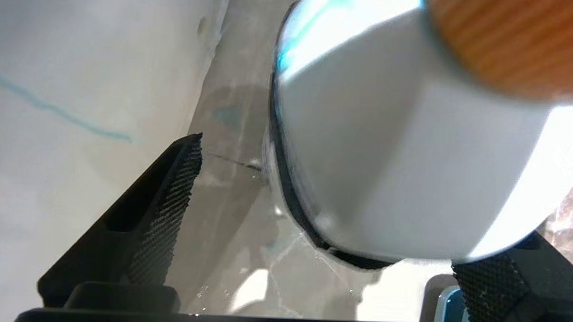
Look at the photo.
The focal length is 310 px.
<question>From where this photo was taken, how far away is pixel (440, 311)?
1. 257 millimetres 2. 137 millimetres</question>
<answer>1</answer>
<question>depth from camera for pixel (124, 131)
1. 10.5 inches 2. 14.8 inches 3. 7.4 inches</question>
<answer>3</answer>
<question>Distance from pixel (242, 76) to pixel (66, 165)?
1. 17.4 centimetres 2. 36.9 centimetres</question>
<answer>1</answer>
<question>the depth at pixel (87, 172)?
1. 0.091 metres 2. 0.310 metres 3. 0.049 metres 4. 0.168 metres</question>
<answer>4</answer>
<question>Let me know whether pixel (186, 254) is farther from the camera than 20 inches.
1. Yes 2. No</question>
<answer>2</answer>
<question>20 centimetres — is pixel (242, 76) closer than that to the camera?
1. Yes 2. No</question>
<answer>2</answer>
